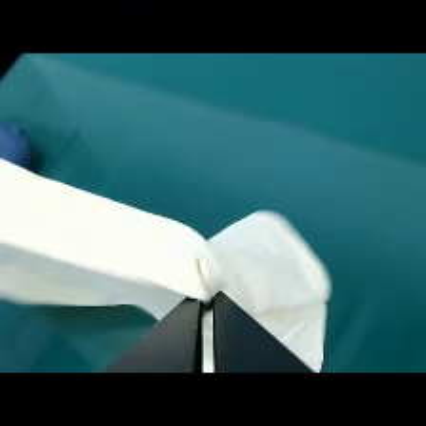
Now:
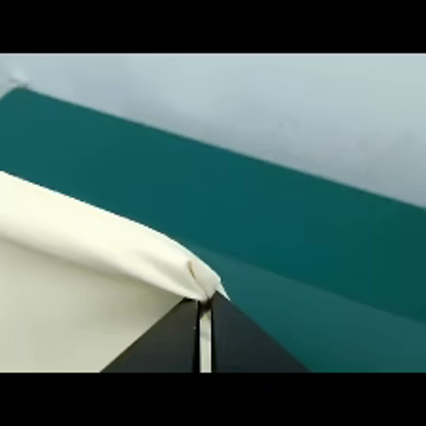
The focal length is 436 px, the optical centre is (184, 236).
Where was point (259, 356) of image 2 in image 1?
on the gripper
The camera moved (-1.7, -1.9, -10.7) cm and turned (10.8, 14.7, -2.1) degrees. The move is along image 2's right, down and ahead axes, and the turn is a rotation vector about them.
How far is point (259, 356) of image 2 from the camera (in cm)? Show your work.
In image 1: it moves with the camera, so can't triangulate
Depth by eye ≈ 11.2 cm
